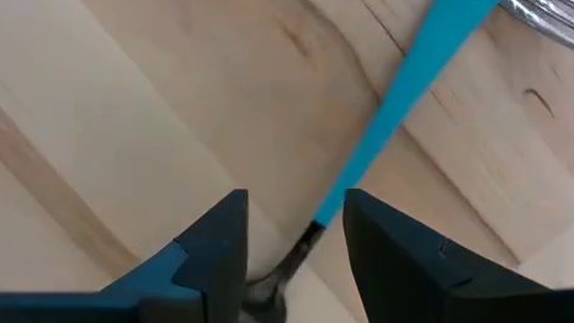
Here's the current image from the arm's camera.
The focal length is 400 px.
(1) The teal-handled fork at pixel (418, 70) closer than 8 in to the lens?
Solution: yep
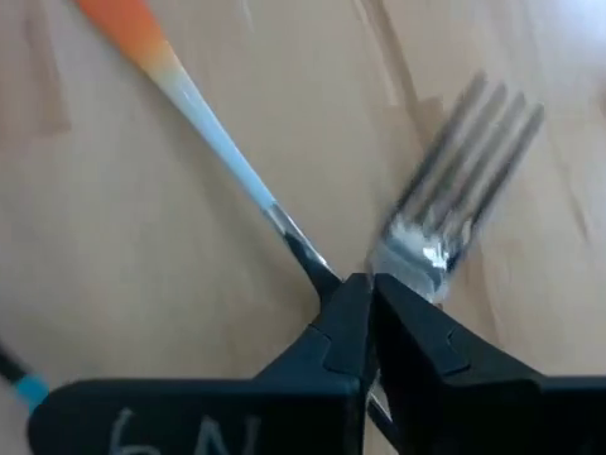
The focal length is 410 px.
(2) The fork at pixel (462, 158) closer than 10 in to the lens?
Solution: yep
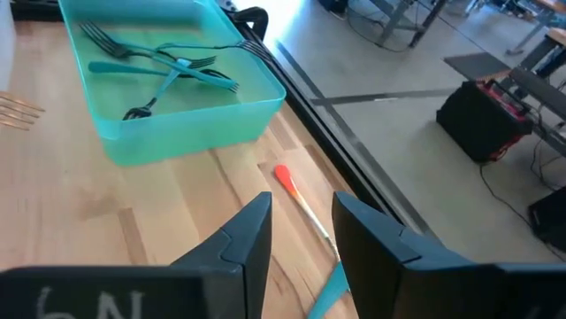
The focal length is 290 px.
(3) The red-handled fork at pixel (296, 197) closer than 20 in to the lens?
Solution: yep
